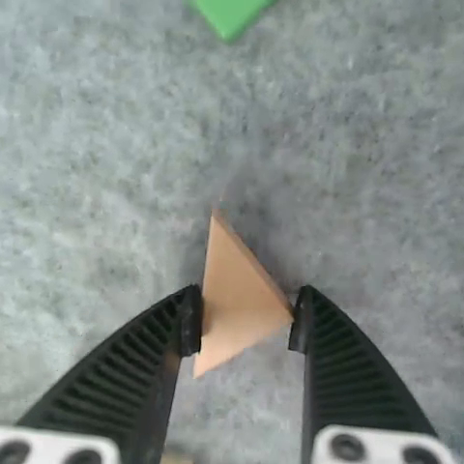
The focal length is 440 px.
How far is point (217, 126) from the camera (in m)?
0.110
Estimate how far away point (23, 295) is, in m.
0.127
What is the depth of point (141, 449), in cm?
7.9
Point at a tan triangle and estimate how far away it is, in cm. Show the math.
Location: (236, 300)
Endpoints: (202, 293), (289, 302)
Size in the image = √((289 - 202)² + (302 - 293)²) = 87 px
Physical size ≈ 2.3 cm
Distance from the camera = focal length × physical size / size in the image = 440 × 2.3 / 87 = 11.6 cm
